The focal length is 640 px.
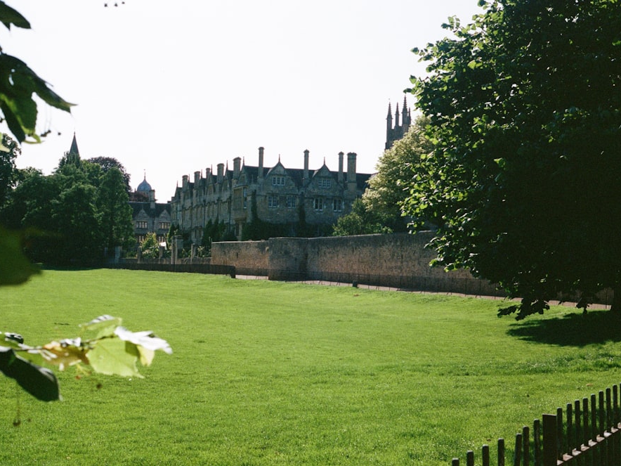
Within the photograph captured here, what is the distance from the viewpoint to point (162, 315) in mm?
26253

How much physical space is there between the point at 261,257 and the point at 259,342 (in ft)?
136

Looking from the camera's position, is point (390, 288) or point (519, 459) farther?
point (390, 288)

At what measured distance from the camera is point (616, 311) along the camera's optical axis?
10671 millimetres

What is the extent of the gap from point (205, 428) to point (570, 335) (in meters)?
14.3

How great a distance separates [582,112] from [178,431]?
769 cm

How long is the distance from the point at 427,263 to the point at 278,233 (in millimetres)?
37564

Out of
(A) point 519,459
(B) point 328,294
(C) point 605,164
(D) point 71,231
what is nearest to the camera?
(A) point 519,459

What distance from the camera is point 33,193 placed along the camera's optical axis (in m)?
68.6

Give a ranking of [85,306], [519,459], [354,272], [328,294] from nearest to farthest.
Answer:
[519,459] < [85,306] < [328,294] < [354,272]

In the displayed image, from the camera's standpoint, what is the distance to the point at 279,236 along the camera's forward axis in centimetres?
7638

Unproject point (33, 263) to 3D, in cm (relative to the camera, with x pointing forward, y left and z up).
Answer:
(62, 27, -3)

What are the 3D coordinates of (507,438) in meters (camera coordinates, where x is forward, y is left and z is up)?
(9.00, -2.75, -2.88)

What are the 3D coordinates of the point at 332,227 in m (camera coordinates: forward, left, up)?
(76.07, -2.62, 0.67)

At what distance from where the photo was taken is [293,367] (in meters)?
14.7

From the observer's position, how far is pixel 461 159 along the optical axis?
37.8 ft

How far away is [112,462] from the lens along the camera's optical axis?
775cm

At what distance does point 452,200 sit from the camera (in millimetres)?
12404

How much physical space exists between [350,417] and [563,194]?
15.5 ft

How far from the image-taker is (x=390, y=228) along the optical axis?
56.9 m

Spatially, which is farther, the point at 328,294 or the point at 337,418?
the point at 328,294

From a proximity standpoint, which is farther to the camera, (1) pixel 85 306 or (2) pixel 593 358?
(1) pixel 85 306

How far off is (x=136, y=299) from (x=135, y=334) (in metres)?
34.1
